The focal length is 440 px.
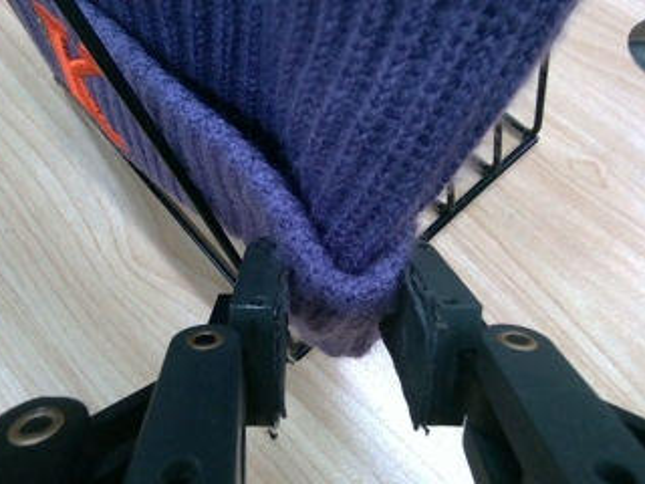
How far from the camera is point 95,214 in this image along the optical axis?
197 millimetres

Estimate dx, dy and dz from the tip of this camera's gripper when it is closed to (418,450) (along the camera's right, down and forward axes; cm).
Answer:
(3.4, 7.4, 5.8)

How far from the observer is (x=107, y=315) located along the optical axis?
0.596 feet

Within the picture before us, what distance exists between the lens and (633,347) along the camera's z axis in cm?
18.9

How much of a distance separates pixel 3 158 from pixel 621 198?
29.9 centimetres

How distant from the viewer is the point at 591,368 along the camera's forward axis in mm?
185

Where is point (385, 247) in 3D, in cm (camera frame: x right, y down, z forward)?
(1.1, 0.1, 7.4)

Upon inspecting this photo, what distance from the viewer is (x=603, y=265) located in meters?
0.201

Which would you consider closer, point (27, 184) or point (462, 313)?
point (462, 313)

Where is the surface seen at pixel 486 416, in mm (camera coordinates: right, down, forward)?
(24, 25, 64)

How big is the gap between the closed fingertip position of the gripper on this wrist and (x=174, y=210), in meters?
0.113

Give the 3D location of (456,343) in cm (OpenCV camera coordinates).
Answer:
(2.1, 1.6, 6.9)

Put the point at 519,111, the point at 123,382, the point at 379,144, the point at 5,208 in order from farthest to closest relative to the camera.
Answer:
the point at 519,111 → the point at 5,208 → the point at 123,382 → the point at 379,144

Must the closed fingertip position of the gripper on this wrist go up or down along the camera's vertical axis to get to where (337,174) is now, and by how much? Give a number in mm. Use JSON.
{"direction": "up", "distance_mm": 17}

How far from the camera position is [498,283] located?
196 millimetres

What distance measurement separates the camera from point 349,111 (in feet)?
0.204

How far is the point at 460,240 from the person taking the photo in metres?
0.202

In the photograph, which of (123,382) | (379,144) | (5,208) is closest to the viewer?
(379,144)

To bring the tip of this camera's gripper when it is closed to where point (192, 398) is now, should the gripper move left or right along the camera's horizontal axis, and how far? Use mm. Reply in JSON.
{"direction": "left", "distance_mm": 19}

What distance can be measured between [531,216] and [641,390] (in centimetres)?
8.3

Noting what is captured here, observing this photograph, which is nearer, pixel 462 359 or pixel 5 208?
pixel 462 359

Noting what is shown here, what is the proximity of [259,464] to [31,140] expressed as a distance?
0.187m

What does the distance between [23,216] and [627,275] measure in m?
0.275

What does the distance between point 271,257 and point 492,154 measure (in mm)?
170

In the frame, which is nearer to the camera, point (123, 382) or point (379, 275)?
point (379, 275)

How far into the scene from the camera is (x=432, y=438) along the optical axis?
17.2cm
